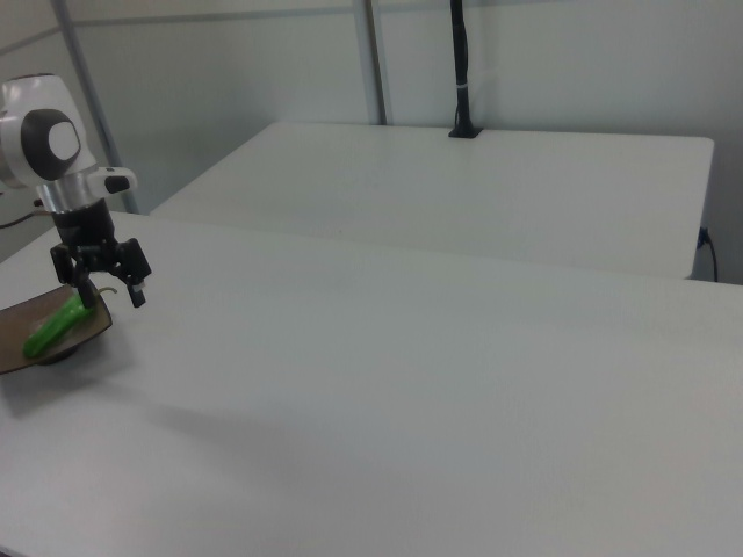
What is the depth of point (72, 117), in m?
0.956
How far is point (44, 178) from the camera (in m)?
0.882
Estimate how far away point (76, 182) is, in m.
0.969
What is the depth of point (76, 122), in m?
0.962
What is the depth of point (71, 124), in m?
0.924
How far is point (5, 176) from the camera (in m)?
0.867
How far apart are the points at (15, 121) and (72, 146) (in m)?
0.077
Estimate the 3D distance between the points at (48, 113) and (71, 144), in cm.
4.6
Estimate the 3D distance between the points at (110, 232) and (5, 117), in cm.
22.2
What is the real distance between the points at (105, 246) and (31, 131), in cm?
21.6
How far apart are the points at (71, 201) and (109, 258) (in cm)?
10.1
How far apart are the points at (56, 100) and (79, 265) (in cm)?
24.6
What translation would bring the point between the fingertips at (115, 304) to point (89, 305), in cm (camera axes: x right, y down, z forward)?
-4.3, 0.2, 1.0
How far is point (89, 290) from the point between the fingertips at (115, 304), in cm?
5.0
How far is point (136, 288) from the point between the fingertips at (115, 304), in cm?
6.4
